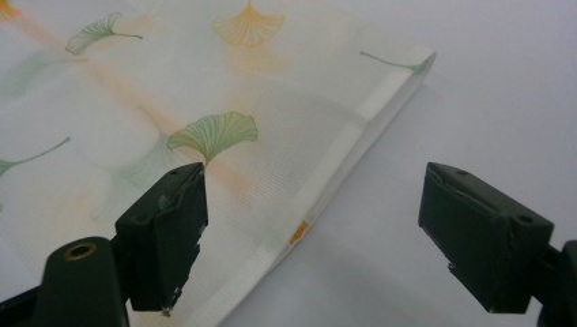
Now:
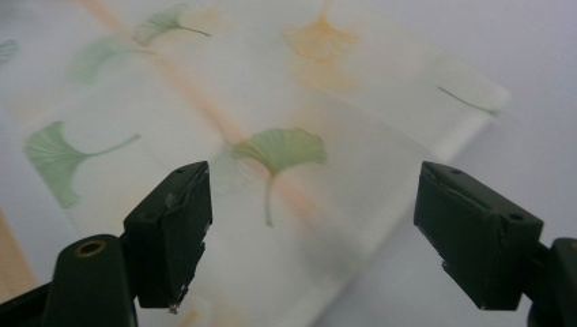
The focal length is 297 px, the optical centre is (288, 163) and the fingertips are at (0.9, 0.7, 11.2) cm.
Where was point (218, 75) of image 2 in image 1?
[151, 73]
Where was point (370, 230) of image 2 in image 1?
[305, 197]
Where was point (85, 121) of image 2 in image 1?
[13, 131]
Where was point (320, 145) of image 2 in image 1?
[253, 123]
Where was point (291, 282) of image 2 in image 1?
[226, 258]
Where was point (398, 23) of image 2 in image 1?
[322, 2]
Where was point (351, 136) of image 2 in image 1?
[282, 111]
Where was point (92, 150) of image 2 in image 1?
[19, 157]
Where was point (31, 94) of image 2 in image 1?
out of view
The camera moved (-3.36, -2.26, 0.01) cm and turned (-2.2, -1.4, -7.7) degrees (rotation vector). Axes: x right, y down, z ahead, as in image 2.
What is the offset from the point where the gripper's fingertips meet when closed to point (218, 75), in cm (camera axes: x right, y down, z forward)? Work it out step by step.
In image 1: (151, 73)
Lens distortion: small
Corrected for the turn = (151, 73) rotated by (2.2, 1.4, 7.7) degrees = (172, 44)
Parallax in x = 172 - 218 = -46 px
Pixels from centre = 172 - 288 = -116 px
Depth = (focal length * move right - pixels from centre * move ahead) / parallax = (297 * (-3.36) - (-116) * 0.01) / (-46) = (-997.92 - (-1.16)) / (-46) = -996.76 / (-46) = 21.7 cm
Right of the camera = (x - centre x) * depth / focal length = (218 - 288) * 21.7 / 297 = -5.1 cm
Down from the camera = (y - centre y) * depth / focal length = (75 - 163) * 21.7 / 297 = -6.4 cm
Offset = (right, down, depth) - fingertips = (-5.1, -6.4, 21.7) - (0.9, 0.7, 11.2) = (-6.0, -7.1, 10.5) cm
Is that point where the fingertips would close? no
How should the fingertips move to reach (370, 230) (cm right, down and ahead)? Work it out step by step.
In image 1: (305, 197)
Lens distortion: small
Corrected for the turn = (305, 197) rotated by (2.2, 1.4, 7.7) degrees = (308, 188)
Parallax in x = 308 - 370 = -62 px
Pixels from centre = 308 - 288 = 20 px
Depth = (focal length * move right - pixels from centre * move ahead) / parallax = (297 * (-3.36) - 20 * 0.01) / (-62) = (-997.92 - 0.2) / (-62) = -998.12 / (-62) = 16.1 cm
Right of the camera = (x - centre x) * depth / focal length = (370 - 288) * 16.1 / 297 = 4.4 cm
Down from the camera = (y - centre y) * depth / focal length = (230 - 163) * 16.1 / 297 = 3.6 cm
Offset = (right, down, depth) - fingertips = (4.4, 3.6, 16.1) - (0.9, 0.7, 11.2) = (3.5, 2.9, 4.9) cm
Is that point where the fingertips would close? no
